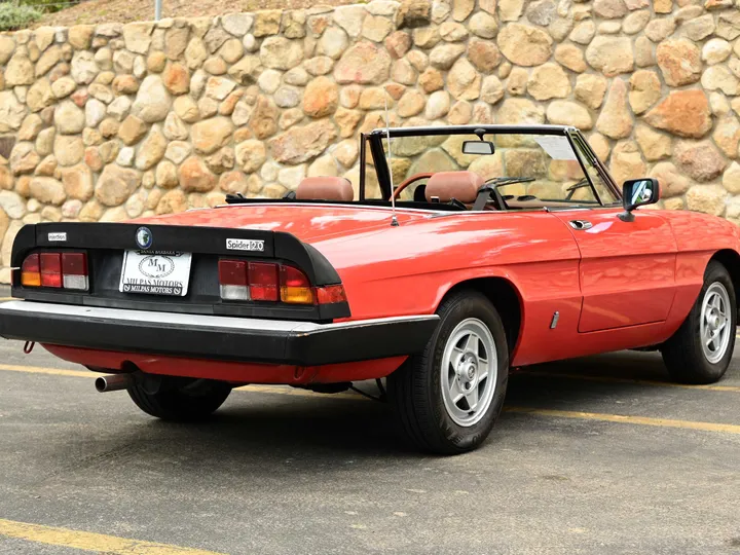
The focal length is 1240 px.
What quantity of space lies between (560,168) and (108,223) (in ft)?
7.86

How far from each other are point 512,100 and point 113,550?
27.5 feet

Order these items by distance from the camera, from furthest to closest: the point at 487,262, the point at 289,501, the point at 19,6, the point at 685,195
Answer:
the point at 19,6 > the point at 685,195 > the point at 487,262 > the point at 289,501

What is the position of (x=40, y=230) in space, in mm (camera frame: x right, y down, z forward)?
(-1343, -191, 5074)

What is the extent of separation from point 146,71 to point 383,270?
9.15m

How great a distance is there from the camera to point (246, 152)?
12.6 metres

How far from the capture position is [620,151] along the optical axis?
11.0 meters

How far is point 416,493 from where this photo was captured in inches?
173

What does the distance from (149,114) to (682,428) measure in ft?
28.8

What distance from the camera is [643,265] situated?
6137mm

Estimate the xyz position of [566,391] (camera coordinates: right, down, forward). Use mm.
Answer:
(1053, 608, 6660)

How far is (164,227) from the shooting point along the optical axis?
470 centimetres

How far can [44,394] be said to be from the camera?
21.3ft

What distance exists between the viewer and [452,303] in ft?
16.2

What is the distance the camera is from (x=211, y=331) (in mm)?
4457

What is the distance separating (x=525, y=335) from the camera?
5.42 m

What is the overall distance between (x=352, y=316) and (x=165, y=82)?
358 inches

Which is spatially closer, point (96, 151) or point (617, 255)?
point (617, 255)

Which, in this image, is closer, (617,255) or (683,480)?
(683,480)

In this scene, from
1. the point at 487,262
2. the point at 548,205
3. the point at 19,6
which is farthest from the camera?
the point at 19,6

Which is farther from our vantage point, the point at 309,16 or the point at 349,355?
the point at 309,16

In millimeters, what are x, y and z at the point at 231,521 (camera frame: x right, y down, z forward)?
(-448, 791, 4031)

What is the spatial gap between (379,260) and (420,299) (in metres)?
0.24
